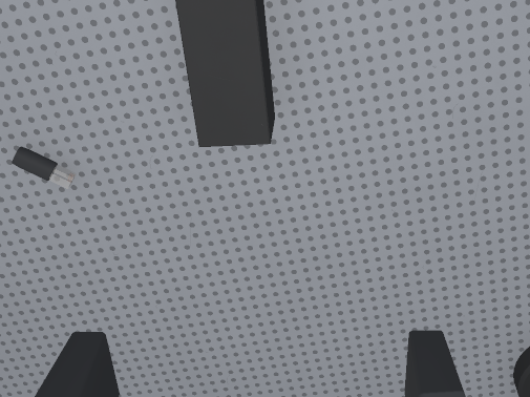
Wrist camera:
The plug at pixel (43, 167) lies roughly 40.7 centimetres from the fingertips.
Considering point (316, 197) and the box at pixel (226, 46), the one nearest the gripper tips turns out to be the box at pixel (226, 46).
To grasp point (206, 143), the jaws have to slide left.
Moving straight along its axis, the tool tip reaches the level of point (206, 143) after 29.5 centimetres.
